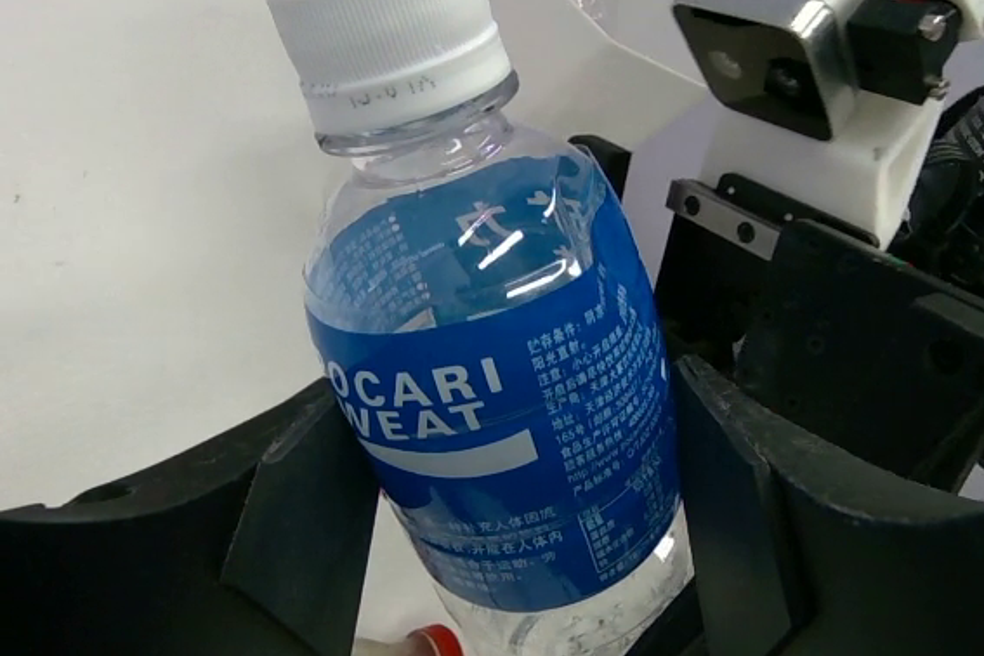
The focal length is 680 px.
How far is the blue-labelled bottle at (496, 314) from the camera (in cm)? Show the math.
Real size ≈ 5.4 cm
Edges: (326, 378), (640, 261)
Apparent size = √((640 − 326)² + (378 − 261)²) = 335 px
Distance = focal length × real size / apparent size = 680 × 5.4 / 335 = 11.0 cm
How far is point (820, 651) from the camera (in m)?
0.069
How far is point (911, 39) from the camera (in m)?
0.140
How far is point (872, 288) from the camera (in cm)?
15.3
